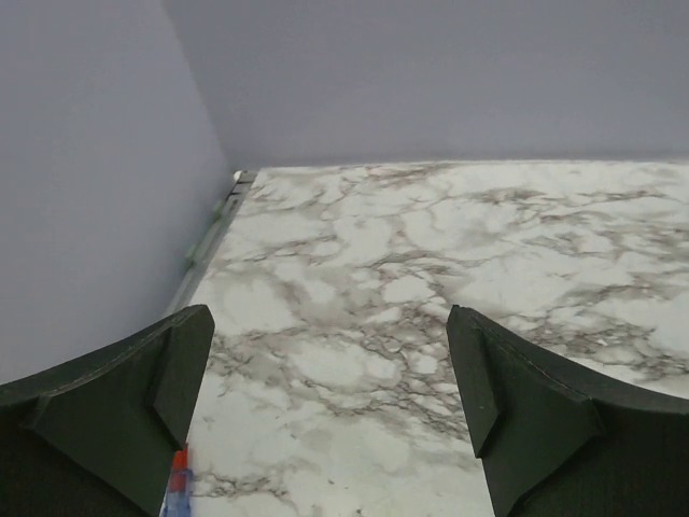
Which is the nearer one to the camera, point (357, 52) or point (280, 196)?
point (357, 52)

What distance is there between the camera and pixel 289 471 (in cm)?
36.6

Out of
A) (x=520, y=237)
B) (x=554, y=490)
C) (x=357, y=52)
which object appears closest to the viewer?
(x=554, y=490)

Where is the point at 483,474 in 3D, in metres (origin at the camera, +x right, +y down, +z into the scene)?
(0.111, 0.172, 0.343)

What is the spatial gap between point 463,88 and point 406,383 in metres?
0.403

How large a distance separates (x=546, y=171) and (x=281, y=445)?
0.502 meters

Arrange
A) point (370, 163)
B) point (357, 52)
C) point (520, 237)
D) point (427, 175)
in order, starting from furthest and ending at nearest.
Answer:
1. point (370, 163)
2. point (427, 175)
3. point (357, 52)
4. point (520, 237)

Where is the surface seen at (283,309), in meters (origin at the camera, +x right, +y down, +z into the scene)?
(-0.075, 0.053, 0.492)

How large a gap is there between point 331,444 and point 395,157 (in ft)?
1.475

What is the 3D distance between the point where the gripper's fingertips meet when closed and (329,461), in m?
0.267

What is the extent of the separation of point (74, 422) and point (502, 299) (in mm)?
440

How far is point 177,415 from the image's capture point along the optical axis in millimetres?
120

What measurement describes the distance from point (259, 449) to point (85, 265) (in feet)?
0.878

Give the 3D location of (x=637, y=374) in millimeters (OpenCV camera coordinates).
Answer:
(264, 101, 380)

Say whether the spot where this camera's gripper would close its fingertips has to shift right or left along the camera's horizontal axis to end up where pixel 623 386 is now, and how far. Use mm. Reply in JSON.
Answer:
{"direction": "right", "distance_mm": 60}

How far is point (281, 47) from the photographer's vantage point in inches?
22.58

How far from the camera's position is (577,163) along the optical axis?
601 mm

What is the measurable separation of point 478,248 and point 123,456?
0.476 meters

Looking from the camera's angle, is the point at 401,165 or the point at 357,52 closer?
the point at 357,52

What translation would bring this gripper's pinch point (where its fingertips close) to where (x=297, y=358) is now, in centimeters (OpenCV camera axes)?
(-4.6, 8.0, 29.5)

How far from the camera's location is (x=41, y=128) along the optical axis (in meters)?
0.394

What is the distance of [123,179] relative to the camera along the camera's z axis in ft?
1.621

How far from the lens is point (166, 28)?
56.2cm

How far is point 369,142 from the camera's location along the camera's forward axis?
65.7cm

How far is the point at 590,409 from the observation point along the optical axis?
0.066m

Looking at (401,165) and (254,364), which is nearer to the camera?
(254,364)

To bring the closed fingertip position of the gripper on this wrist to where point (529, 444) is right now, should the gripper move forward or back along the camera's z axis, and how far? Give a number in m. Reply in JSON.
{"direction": "back", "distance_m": 0.062}
